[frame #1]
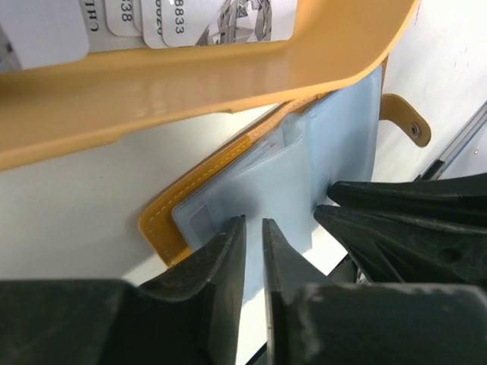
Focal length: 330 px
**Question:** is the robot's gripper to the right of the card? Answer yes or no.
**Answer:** Yes.

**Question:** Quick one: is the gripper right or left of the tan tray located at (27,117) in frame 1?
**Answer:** Right.

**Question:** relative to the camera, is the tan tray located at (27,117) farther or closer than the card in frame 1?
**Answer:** Closer.

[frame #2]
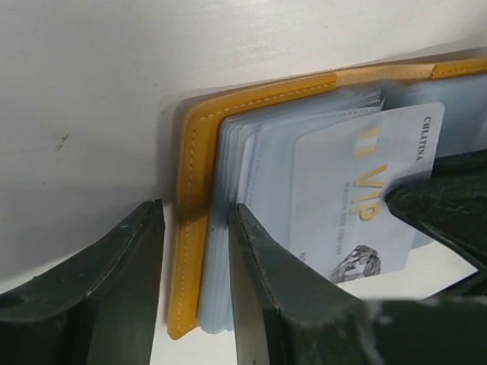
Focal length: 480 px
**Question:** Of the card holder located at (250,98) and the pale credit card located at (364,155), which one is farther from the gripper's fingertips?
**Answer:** The pale credit card.

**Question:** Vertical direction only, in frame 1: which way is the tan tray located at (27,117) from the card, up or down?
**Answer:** Down.

